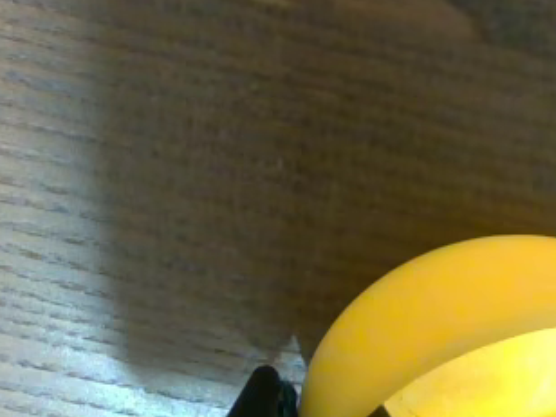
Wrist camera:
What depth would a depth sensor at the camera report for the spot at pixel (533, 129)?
Around 3.6 inches
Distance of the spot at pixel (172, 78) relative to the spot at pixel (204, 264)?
Around 1.2 inches
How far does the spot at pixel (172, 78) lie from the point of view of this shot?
Around 3.6 inches
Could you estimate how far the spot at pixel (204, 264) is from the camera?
Around 4.0 inches
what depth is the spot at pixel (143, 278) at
Around 4.0 inches
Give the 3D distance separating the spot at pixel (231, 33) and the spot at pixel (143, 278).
Around 1.7 inches
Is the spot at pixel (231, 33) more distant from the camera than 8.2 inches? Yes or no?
No
